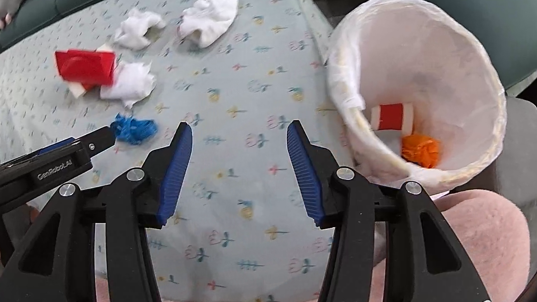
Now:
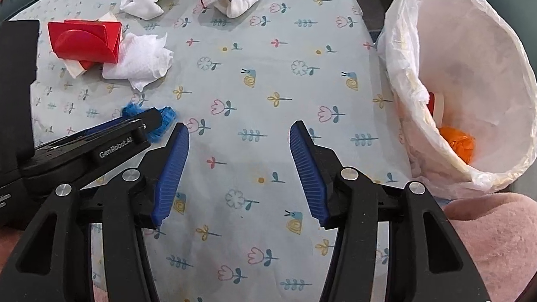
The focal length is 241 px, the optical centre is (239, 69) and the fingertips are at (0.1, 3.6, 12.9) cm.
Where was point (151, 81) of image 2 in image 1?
[138, 99]
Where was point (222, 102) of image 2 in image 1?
[192, 115]
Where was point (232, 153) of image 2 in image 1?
[198, 154]
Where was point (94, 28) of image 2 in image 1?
[92, 56]
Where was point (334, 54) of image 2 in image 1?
[285, 73]
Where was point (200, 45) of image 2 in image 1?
[177, 71]
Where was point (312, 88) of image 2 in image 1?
[264, 101]
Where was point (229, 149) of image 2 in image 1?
[196, 151]
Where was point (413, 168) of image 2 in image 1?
[359, 168]
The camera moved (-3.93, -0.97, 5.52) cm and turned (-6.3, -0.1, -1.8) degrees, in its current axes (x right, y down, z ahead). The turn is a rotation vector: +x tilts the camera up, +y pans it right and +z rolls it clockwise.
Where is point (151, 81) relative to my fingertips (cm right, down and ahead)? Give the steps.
Same point in image 1: (138, 99)
Lens distortion: too large to triangulate
Depth ~ 24.3 cm
Right of the camera ~ -9.3 cm
Down from the camera ~ 1.2 cm
Offset = (right, down, depth) - fingertips = (-9.3, 1.2, 24.3) - (0.1, 3.6, 12.9) = (-9.4, -2.4, 11.4) cm
Is that point where the fingertips would close? no
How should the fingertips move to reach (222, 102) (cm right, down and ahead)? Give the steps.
Same point in image 1: (192, 115)
Lens distortion: small
Corrected for the turn = (192, 115) rotated by (6.3, 0.1, 1.8) degrees = (192, 87)
Parallax in x = 192 - 222 = -30 px
Pixels from centre = 192 - 239 = -47 px
Depth = (focal length * move right - pixels from centre * move ahead) / parallax = (241 * (-3.93) - (-47) * 5.52) / (-30) = (-947.13 - (-259.44)) / (-30) = -687.69 / (-30) = 22.9 cm
Right of the camera = (x - centre x) * depth / focal length = (222 - 239) * 22.9 / 241 = -1.6 cm
Down from the camera = (y - centre y) * depth / focal length = (102 - 69) * 22.9 / 241 = 3.1 cm
Offset = (right, down, depth) - fingertips = (-1.6, 3.1, 22.9) - (0.1, 3.6, 12.9) = (-1.7, -0.5, 10.0) cm
Is that point where the fingertips would close? no
